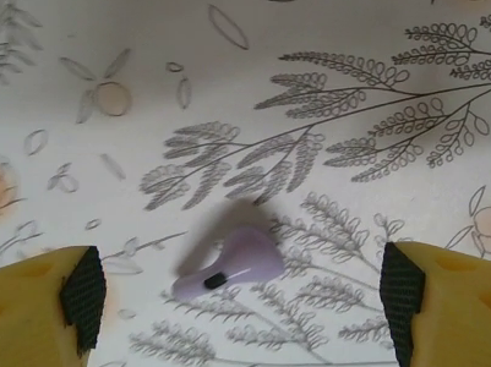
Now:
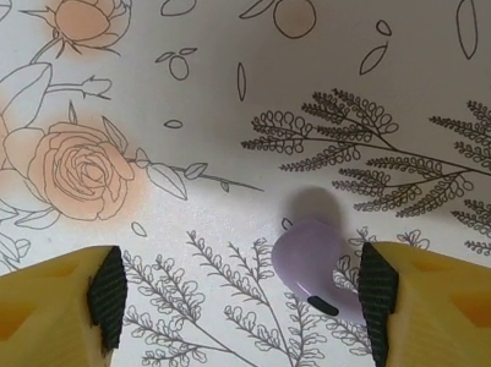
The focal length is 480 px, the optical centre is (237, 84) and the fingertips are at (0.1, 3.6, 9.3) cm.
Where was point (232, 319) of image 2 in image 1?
[238, 340]
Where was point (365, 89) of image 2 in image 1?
[196, 117]
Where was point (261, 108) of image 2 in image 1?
[139, 176]
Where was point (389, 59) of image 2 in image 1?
[195, 85]
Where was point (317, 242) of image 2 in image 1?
[250, 243]
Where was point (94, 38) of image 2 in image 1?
[2, 198]
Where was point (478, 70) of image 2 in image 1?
[260, 52]
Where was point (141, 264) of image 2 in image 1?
[147, 338]
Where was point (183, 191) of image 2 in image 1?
[134, 267]
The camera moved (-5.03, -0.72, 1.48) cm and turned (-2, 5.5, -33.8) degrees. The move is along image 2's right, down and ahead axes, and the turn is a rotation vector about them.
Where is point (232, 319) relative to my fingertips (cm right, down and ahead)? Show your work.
In image 1: (238, 340)
Lens distortion: small
With the camera's turn undone = (238, 340) rotated by (2, -5.5, 33.8) degrees = (56, 269)
Parallax in x = 56 - 232 = -176 px
Pixels from centre = 56 - 237 = -181 px
Depth = (focal length * move right - pixels from centre * move ahead) / parallax = (480 * (-5.03) - (-181) * 1.48) / (-176) = (-2414.4 - (-267.88)) / (-176) = -2146.52 / (-176) = 12.2 cm
Right of the camera = (x - centre x) * depth / focal length = (232 - 237) * 12.2 / 480 = -0.1 cm
Down from the camera = (y - centre y) * depth / focal length = (319 - 84) * 12.2 / 480 = 6.0 cm
From the fingertips = (right, down, depth) - fingertips = (-0.1, 6.0, 12.2) - (0.1, 3.6, 9.3) = (-0.2, 2.4, 2.9) cm
Would the fingertips close on that exact spot? no
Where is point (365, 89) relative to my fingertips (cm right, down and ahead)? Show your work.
In image 1: (196, 117)
Lens distortion: small
With the camera's turn undone = (196, 117) rotated by (2, -5.5, 33.8) degrees = (145, 59)
Parallax in x = 145 - 365 = -220 px
Pixels from centre = 145 - 237 = -92 px
Depth = (focal length * move right - pixels from centre * move ahead) / parallax = (480 * (-5.03) - (-92) * 1.48) / (-220) = (-2414.4 - (-136.16)) / (-220) = -2278.24 / (-220) = 10.4 cm
Right of the camera = (x - centre x) * depth / focal length = (365 - 237) * 10.4 / 480 = 2.8 cm
Down from the camera = (y - centre y) * depth / focal length = (89 - 84) * 10.4 / 480 = 0.1 cm
From the fingertips = (right, down, depth) - fingertips = (2.8, 0.1, 10.4) - (0.1, 3.6, 9.3) = (2.7, -3.5, 1.1) cm
Would the fingertips close on that exact spot? no
